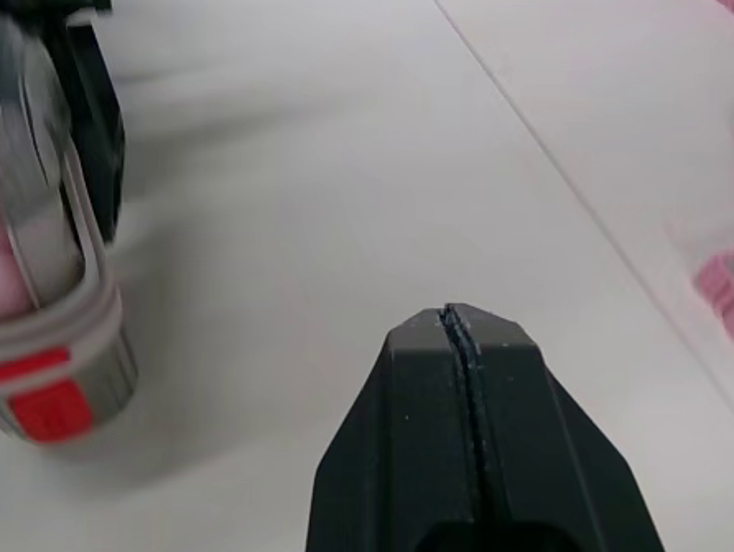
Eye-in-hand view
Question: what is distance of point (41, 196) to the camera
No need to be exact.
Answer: 0.15 m.

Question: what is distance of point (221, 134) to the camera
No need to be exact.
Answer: 0.28 m.

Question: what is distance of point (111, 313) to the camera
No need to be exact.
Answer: 0.16 m.

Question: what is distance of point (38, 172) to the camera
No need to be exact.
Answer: 0.14 m.

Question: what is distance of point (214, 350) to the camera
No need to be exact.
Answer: 0.22 m.

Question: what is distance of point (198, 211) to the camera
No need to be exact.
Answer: 0.26 m.

